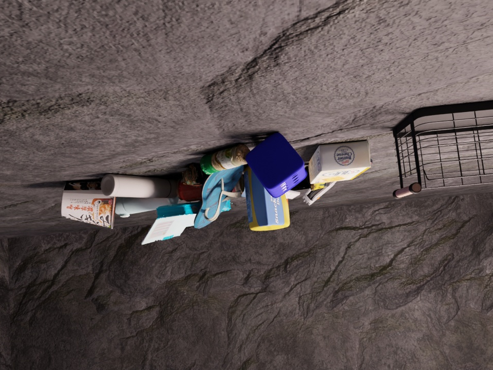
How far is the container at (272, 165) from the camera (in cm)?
86.7
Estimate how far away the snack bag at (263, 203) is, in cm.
111.5
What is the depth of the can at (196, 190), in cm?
120.9
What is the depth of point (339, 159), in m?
1.026
